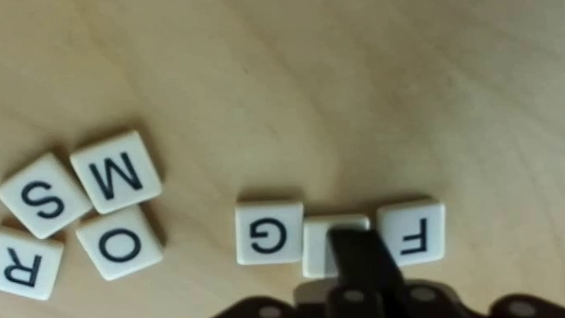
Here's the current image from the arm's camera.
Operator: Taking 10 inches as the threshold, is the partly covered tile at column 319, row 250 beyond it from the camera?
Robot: no
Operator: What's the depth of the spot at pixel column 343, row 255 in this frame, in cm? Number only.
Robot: 15
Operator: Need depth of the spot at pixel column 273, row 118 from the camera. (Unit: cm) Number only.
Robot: 16
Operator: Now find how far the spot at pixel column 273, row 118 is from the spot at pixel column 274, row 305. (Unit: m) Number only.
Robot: 0.05
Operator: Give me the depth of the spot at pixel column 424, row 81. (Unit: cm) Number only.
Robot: 16
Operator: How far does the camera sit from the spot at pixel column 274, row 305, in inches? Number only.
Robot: 5
